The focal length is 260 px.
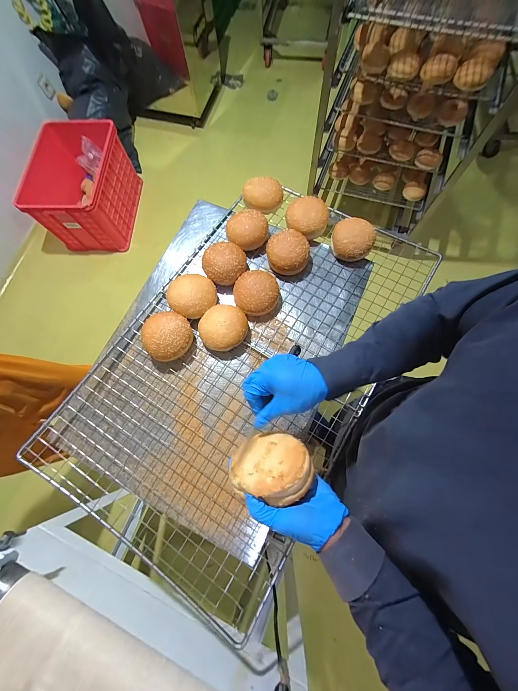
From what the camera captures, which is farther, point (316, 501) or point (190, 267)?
point (190, 267)

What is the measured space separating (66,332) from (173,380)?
188.5 cm

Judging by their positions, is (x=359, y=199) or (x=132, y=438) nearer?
(x=132, y=438)

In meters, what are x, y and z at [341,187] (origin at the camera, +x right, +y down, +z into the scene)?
(0.428, -0.814, 1.348)

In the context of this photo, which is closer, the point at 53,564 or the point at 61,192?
the point at 53,564

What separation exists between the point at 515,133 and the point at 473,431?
2.18 metres

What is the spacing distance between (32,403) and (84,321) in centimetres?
150.4

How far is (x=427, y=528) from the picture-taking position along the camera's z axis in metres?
0.24

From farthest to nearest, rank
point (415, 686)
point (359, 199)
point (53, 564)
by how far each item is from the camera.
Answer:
point (359, 199)
point (53, 564)
point (415, 686)

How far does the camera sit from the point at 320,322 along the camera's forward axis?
0.60 meters

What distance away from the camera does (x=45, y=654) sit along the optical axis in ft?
1.17

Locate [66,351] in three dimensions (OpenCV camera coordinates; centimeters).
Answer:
(-147.3, 4.4, 199.5)

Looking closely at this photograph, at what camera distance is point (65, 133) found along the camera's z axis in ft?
5.06

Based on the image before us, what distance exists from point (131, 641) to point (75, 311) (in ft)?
6.82

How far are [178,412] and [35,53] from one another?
86.29 inches

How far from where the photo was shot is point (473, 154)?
3.065 ft

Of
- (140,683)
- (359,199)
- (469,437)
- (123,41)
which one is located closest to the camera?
(469,437)

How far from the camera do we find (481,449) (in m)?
0.21

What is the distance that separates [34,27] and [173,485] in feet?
7.68

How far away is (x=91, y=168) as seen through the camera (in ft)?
5.48

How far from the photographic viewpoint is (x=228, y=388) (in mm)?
566

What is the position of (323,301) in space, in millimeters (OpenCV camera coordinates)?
(153, -104, 617)

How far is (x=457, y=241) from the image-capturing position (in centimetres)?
150.1
